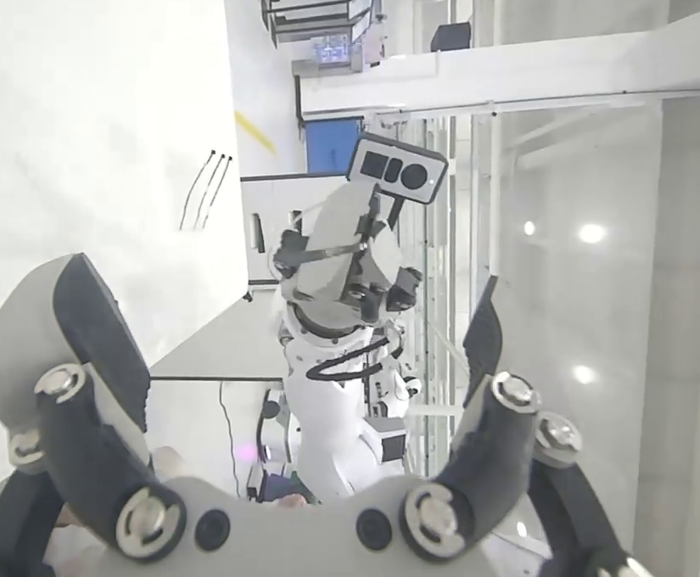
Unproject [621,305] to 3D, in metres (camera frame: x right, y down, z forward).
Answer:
(2.537, 0.135, 4.051)

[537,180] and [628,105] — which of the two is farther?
[537,180]

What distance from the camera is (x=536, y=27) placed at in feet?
14.210

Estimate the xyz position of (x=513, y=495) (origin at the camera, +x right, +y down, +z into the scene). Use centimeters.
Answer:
(2.6, 3.3, 6.9)

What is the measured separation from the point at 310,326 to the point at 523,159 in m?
5.465

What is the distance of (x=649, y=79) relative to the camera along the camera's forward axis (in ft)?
11.061

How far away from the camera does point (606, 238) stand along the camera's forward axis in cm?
411.2

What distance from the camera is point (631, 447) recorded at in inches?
161.17

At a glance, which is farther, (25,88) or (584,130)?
(584,130)

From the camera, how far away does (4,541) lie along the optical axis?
0.059m

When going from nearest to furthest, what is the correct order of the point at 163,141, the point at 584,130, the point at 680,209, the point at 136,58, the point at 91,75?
1. the point at 91,75
2. the point at 136,58
3. the point at 163,141
4. the point at 680,209
5. the point at 584,130

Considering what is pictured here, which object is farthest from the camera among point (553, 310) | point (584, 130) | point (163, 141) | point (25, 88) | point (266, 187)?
point (553, 310)

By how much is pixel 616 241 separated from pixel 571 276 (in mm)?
614

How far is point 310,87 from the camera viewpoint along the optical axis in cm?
435.7

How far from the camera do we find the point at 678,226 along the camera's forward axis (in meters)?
3.578

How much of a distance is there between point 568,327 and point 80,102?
16.812 ft

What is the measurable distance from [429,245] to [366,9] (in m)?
3.211

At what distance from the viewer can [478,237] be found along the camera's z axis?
5545 millimetres

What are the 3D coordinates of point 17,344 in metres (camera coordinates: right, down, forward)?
(-0.068, 0.012, 0.069)

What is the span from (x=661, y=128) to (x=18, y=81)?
15.040ft

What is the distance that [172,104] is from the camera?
1.294 ft

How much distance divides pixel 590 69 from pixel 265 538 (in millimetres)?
4635

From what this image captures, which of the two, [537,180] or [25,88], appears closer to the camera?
[25,88]
